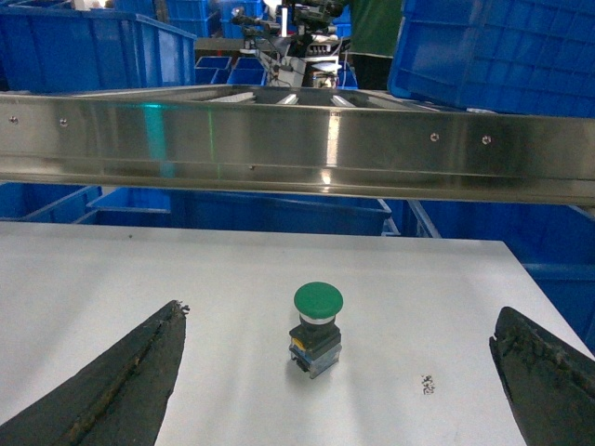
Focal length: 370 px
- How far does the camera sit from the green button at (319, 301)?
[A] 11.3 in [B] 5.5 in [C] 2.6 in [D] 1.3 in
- A
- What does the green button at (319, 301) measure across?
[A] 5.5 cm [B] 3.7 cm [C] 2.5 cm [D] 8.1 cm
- B
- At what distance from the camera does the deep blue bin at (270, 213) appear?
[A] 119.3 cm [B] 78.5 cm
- B
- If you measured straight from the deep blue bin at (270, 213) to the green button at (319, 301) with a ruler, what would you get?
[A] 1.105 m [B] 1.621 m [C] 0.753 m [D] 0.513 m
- D
